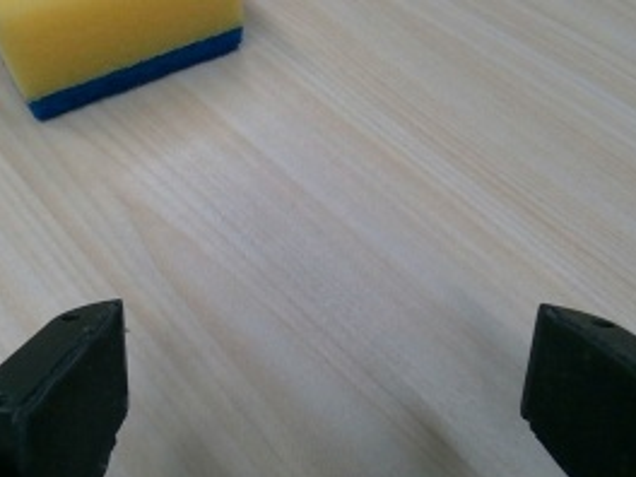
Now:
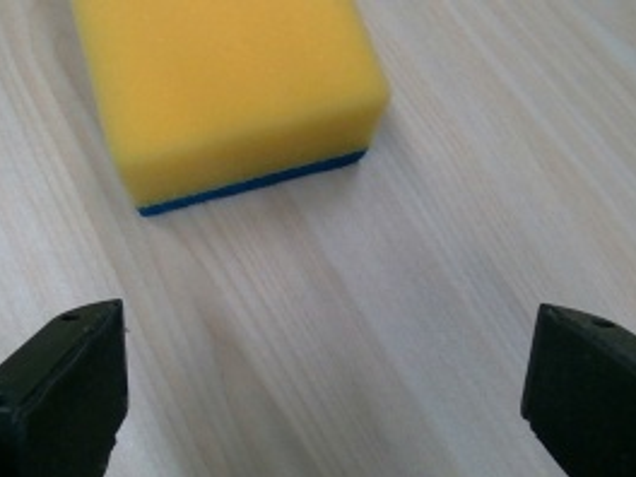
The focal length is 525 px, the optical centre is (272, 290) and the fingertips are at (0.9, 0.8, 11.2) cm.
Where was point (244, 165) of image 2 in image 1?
[126, 38]
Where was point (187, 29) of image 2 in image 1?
out of view
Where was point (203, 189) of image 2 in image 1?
[92, 75]
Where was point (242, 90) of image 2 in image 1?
out of view
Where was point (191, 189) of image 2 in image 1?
[79, 73]
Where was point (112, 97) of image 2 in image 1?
out of view
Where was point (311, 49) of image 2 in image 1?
out of view
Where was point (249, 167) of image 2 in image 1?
[131, 43]
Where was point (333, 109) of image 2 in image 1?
out of view
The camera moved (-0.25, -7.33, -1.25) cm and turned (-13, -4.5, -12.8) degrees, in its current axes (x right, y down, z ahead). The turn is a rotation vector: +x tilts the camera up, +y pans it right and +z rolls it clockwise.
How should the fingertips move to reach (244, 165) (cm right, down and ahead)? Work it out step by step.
In image 1: (126, 38)
Lens distortion: small
Corrected for the turn = (126, 38) rotated by (13, 4.5, 12.8) degrees = (232, -150)
Disparity in y = -150 - 165 = -315 px
Pixels from centre = -150 - 290 = -440 px
Depth = (focal length * move down - pixels from centre * move ahead) / disparity = (525 * (-7.33) - (-440) * (-1.25)) / (-315) = (-3848.25 - 550) / (-315) = -4398.25 / (-315) = 14.0 cm
Right of the camera = (x - centre x) * depth / focal length = (244 - 272) * 14.0 / 525 = -0.7 cm
Down from the camera = (y - centre y) * depth / focal length = (165 - 290) * 14.0 / 525 = -3.3 cm
Offset = (right, down, depth) - fingertips = (-0.7, -3.3, 14.0) - (0.9, 0.8, 11.2) = (-1.6, -4.1, 2.8) cm
Between the fingers? no
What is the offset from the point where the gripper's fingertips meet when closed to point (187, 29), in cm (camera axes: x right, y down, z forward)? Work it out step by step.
In image 1: out of view, so can't triangulate
Depth: about 12.7 cm
Right of the camera = (x - centre x) * depth / focal length = (187 - 272) * 12.7 / 525 = -2.1 cm
Down from the camera = (y - centre y) * depth / focal length = (29 - 290) * 12.7 / 525 = -6.3 cm
Offset = (right, down, depth) - fingertips = (-2.1, -6.3, 12.7) - (0.9, 0.8, 11.2) = (-3.0, -7.1, 1.5) cm
Between the fingers? no
